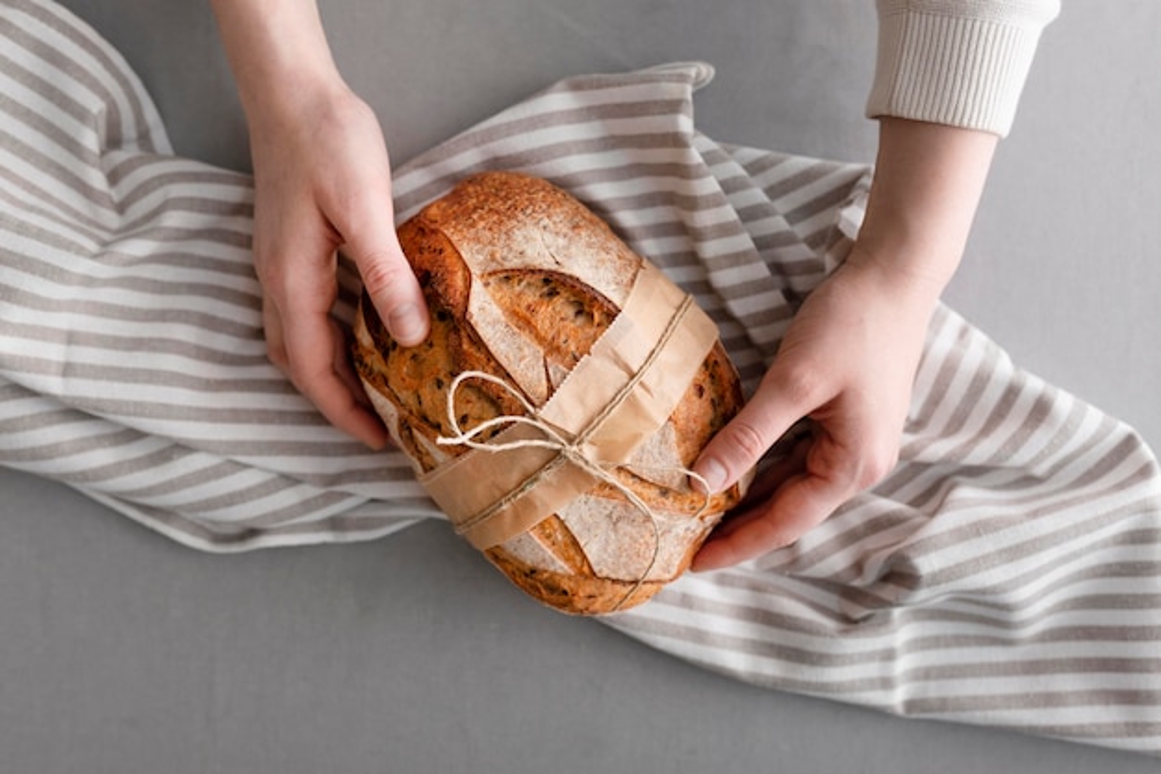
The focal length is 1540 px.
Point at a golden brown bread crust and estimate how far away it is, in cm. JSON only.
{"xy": [562, 333], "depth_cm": 71.0}
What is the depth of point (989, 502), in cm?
80.9
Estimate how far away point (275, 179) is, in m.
0.739
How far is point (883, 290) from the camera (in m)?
0.741
